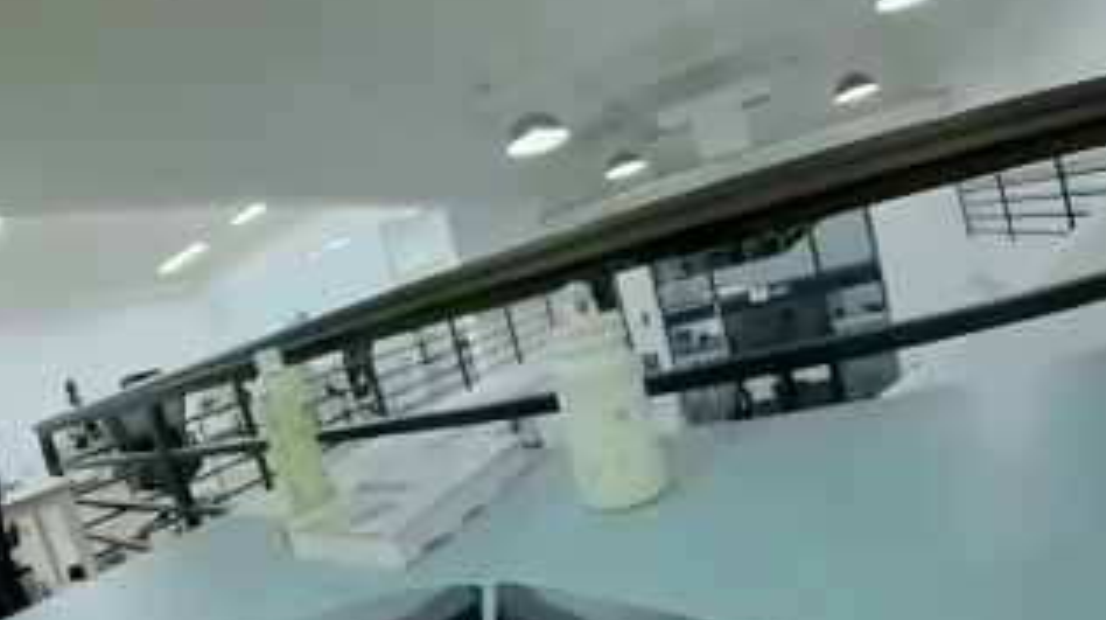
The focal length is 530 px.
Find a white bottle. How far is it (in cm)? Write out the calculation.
Pixel: (617, 460)
Edge pixels: (577, 301), (630, 505)
Size in pixels = √((630 - 577)² + (505 - 301)²) = 211 px
Real size ≈ 18.0 cm
Distance from the camera = focal length · real size / size in pixels = 530 · 18.0 / 211 = 45.2 cm
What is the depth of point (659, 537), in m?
0.381
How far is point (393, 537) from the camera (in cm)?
45.1
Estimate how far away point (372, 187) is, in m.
5.063
